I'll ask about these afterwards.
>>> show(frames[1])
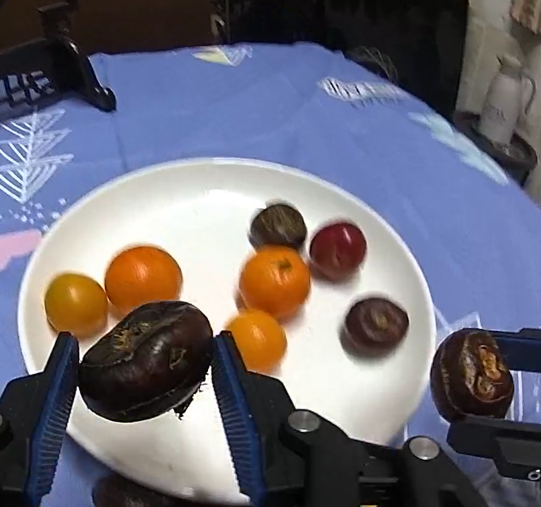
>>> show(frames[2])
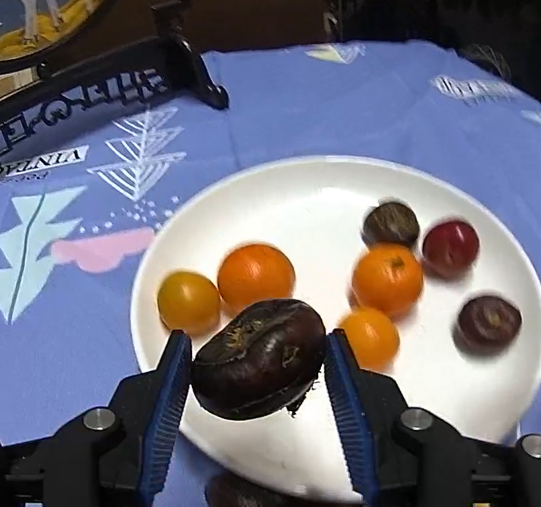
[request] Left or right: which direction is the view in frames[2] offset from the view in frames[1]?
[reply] left
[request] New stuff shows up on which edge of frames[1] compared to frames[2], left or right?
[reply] right
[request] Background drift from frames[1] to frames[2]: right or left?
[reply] right
